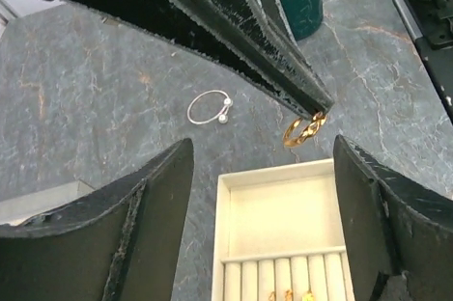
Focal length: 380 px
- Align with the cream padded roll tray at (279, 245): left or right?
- From what I can see, right.
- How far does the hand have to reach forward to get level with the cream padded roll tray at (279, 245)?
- That'd be 41 mm.
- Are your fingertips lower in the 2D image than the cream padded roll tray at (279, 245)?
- No.
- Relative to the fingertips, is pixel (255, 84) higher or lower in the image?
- In the image, pixel (255, 84) appears higher than the fingertips.
